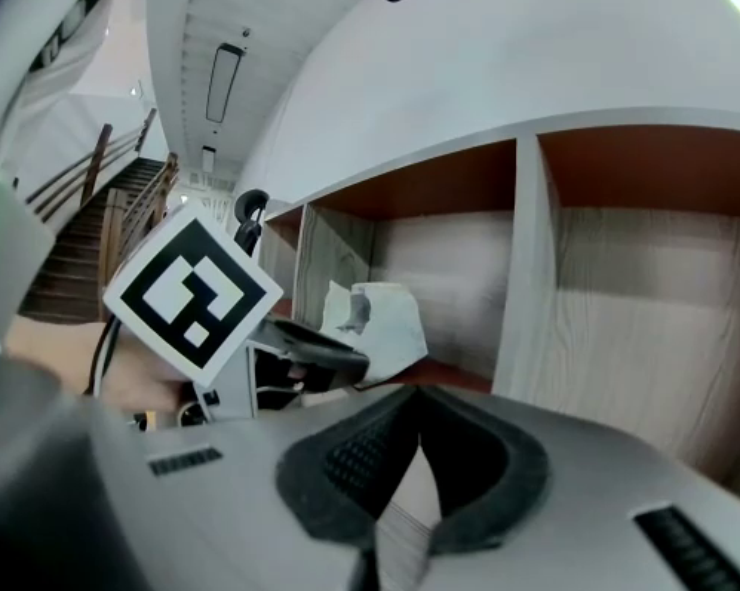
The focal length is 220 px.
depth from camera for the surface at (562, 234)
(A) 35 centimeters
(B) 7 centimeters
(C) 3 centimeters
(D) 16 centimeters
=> D
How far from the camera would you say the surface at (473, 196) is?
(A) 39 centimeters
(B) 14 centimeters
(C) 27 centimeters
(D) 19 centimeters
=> D
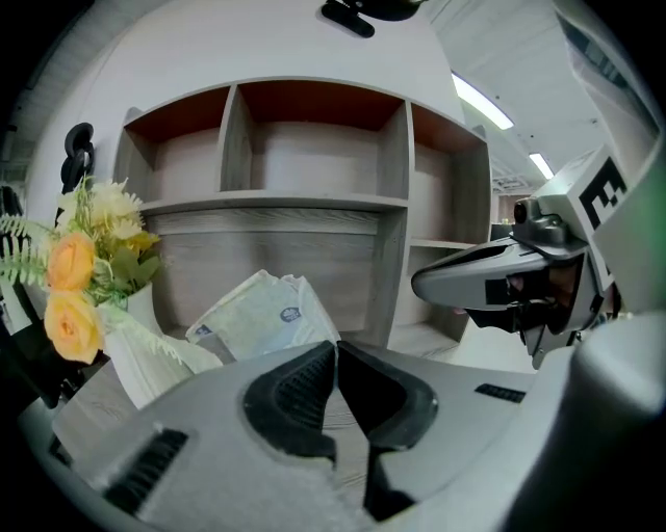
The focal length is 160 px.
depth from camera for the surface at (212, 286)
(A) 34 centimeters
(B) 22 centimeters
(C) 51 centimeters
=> A
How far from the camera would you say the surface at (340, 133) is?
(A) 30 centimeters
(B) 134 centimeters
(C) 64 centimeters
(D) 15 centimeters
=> A
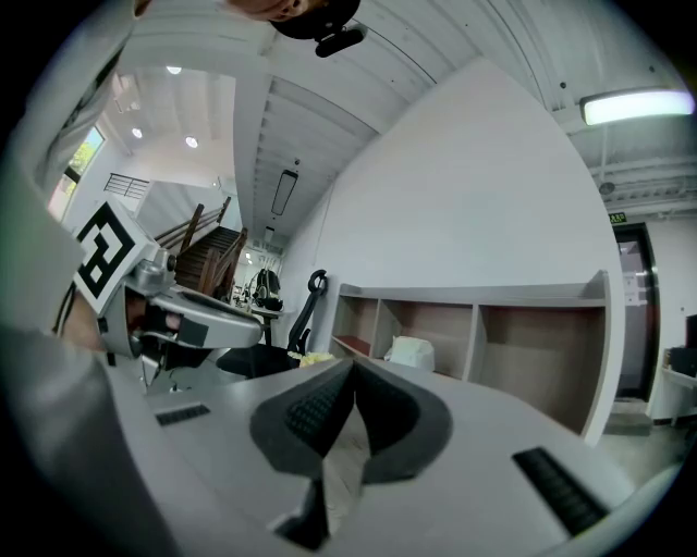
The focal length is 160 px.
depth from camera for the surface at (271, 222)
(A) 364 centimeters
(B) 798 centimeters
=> A
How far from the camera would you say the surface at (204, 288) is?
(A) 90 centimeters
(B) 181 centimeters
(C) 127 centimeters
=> B
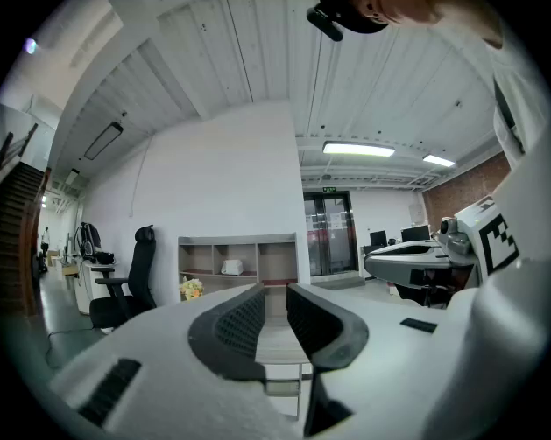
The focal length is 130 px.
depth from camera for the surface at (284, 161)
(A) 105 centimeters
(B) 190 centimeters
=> A
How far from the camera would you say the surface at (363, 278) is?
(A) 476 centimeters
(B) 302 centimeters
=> B
